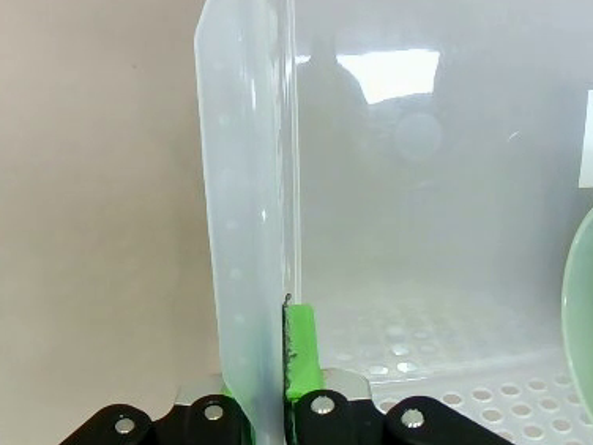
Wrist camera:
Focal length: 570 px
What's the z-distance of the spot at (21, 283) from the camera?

I'd estimate 245 mm.

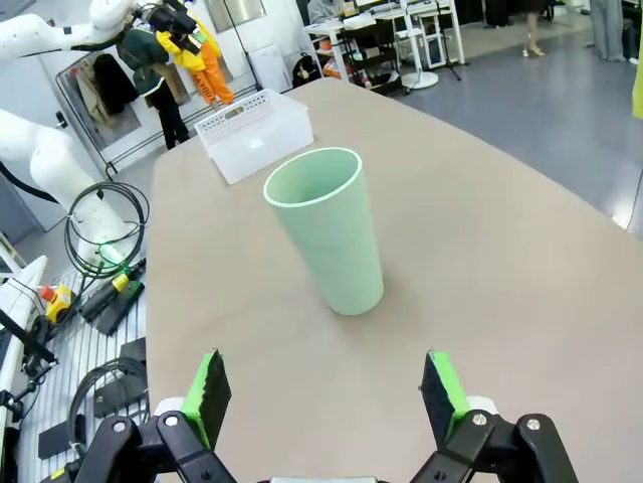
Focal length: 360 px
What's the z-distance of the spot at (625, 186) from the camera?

I'd estimate 1460 mm.

